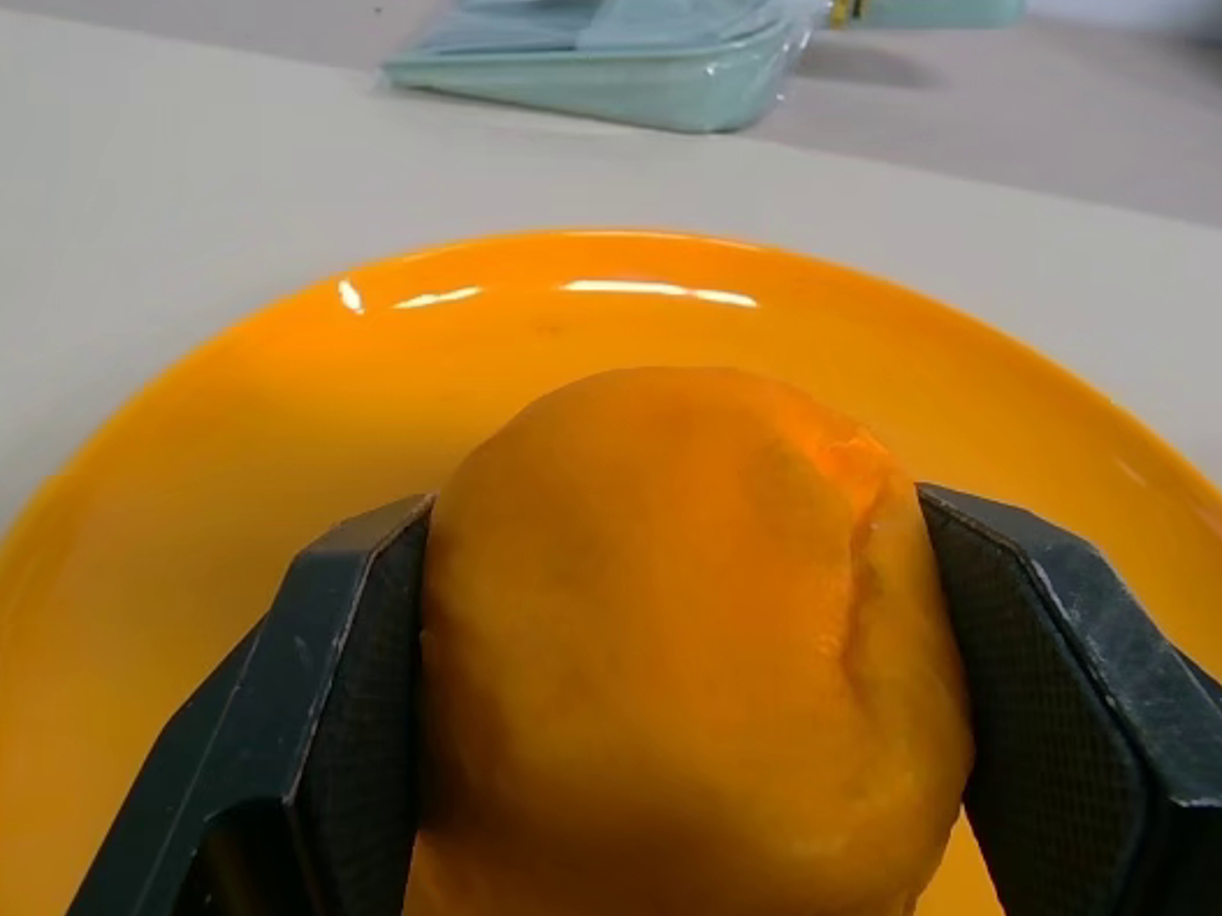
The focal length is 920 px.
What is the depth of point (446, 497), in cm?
9.5
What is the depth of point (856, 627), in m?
0.078
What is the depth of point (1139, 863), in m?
0.060
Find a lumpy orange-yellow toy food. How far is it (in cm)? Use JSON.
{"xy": [699, 717], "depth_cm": 7.1}
